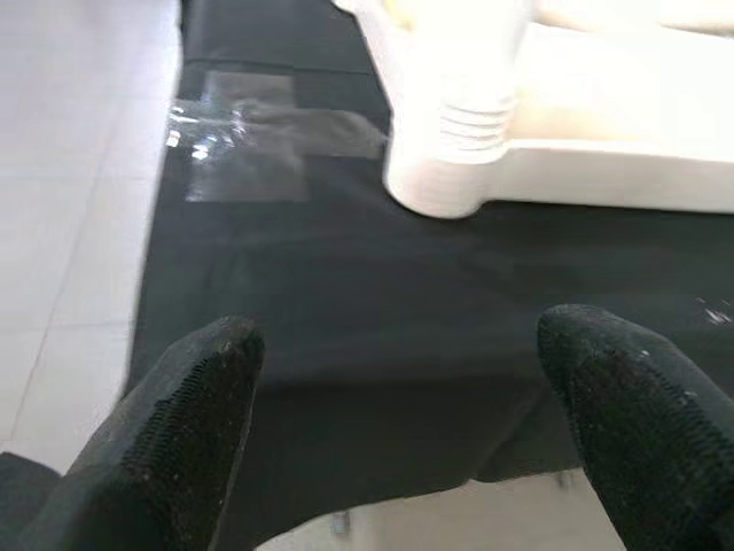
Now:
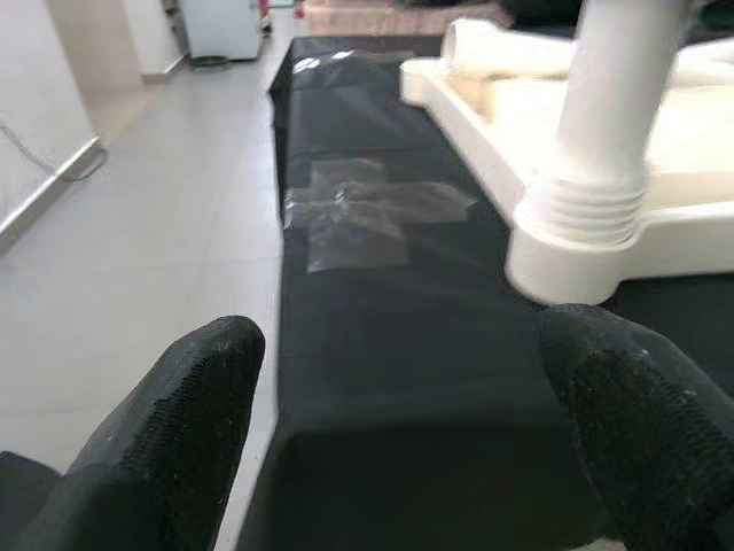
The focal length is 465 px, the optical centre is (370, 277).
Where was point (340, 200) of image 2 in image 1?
[236, 120]
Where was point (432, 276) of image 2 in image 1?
[331, 215]
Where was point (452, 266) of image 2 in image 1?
[353, 207]
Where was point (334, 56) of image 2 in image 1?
out of view
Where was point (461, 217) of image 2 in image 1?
[368, 152]
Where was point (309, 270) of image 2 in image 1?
[189, 198]
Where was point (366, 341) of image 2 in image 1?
[248, 285]
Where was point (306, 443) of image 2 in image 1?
hidden
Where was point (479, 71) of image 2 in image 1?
out of view
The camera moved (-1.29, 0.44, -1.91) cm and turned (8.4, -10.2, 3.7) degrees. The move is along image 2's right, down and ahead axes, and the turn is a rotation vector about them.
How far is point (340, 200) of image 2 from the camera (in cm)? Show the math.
Same point in image 1: (236, 120)
Lens distortion: small
Corrected for the turn = (236, 120) rotated by (-8.4, 10.2, -3.7) degrees = (318, 203)
Shift in x = 318 - 340 = -22 px
Pixels from centre = 318 - 370 = -52 px
Depth = (focal length × move right - pixels from centre × move ahead) / shift = (465 × (-1.29) - (-52) × (-1.91)) / (-22) = (-599.85 - 99.32) / (-22) = -699.17 / (-22) = 31.8 cm
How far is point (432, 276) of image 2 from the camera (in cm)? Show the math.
Same point in image 1: (331, 215)
Lens distortion: small
Corrected for the turn = (331, 215) rotated by (-8.4, 10.2, -3.7) degrees = (412, 284)
Shift in x = 412 - 432 = -20 px
Pixels from centre = 412 - 370 = 42 px
Depth = (focal length × move right - pixels from centre × move ahead) / shift = (465 × (-1.29) - 42 × (-1.91)) / (-20) = (-599.85 - (-80.22)) / (-20) = -519.63 / (-20) = 26.0 cm
